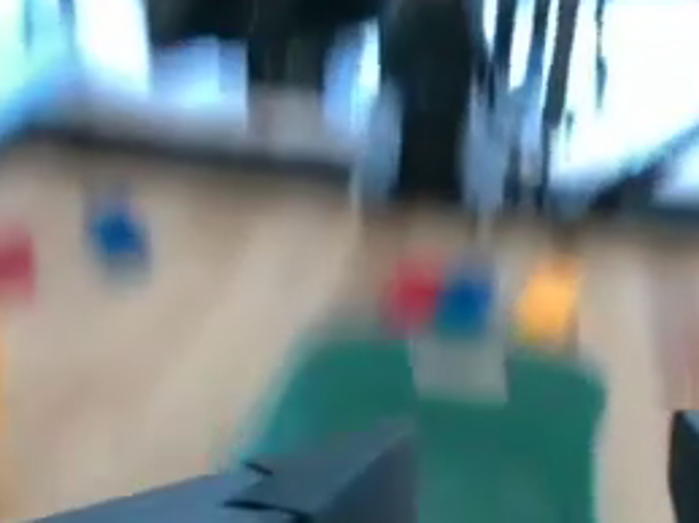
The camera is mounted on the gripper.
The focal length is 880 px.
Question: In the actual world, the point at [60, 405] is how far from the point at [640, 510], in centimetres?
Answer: Around 32.0 centimeters.

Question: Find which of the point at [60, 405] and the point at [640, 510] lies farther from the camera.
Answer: The more distant is the point at [60, 405].

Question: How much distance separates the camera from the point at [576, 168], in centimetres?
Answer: Around 75.0 centimeters.

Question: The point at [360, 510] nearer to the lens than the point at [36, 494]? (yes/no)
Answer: Yes.

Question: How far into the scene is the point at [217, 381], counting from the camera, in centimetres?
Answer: Depth: 52.4 centimeters.

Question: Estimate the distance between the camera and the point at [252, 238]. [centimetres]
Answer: Close to 69.0 centimeters.

